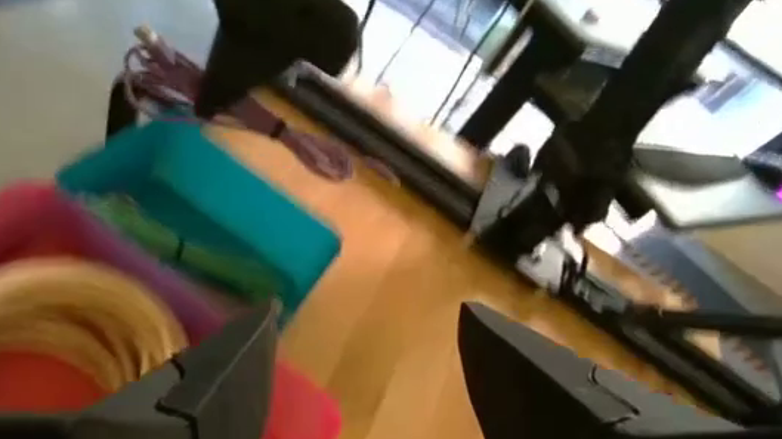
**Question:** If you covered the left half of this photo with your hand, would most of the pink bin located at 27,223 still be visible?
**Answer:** no

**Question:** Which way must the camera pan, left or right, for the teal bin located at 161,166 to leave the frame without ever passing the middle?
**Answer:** right

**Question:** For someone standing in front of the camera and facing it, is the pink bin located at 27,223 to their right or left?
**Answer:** right

